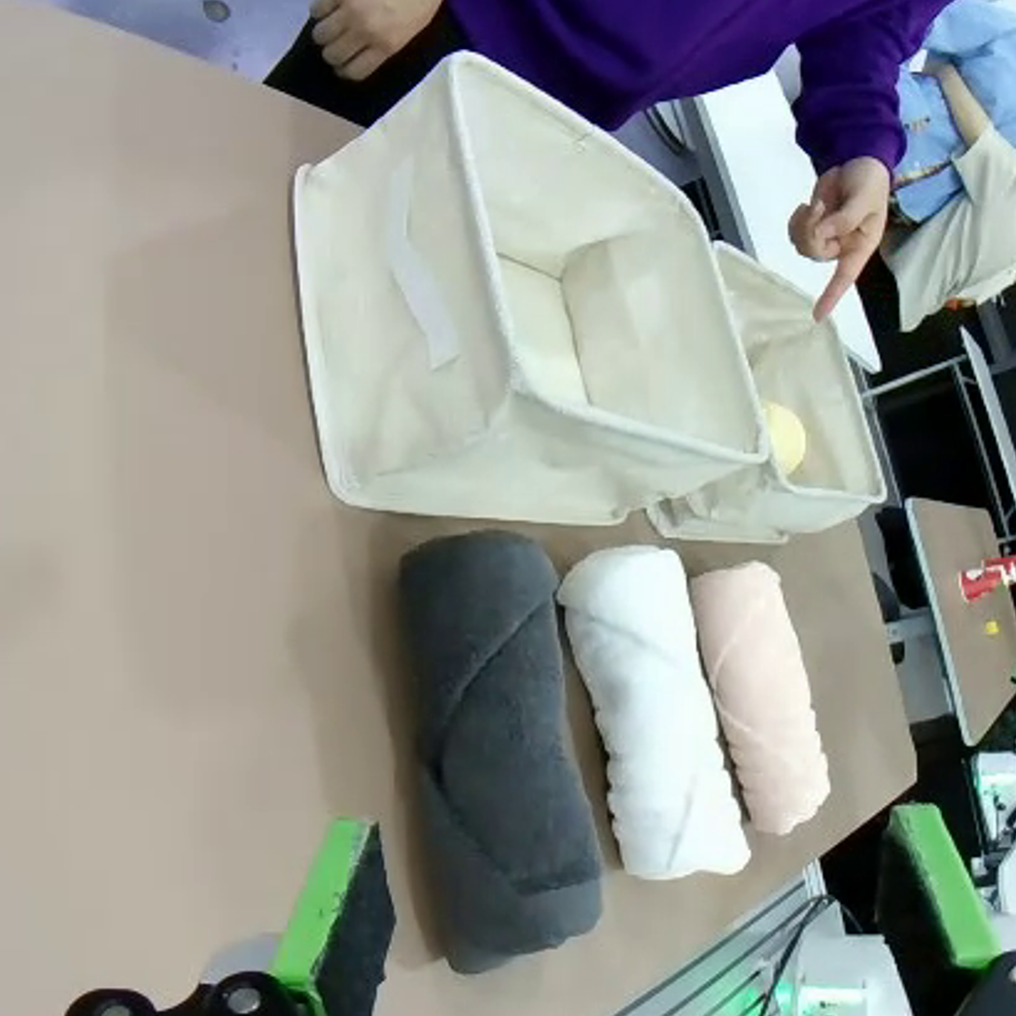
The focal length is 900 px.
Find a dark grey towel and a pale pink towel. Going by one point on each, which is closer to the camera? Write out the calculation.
Dark grey towel: pixel (506, 814), depth ~ 41.0 cm
Pale pink towel: pixel (749, 640), depth ~ 69.1 cm
Comparison: 41.0 < 69.1
Closer: dark grey towel
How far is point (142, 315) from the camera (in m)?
0.371
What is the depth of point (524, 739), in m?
0.424
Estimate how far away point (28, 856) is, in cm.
26.9
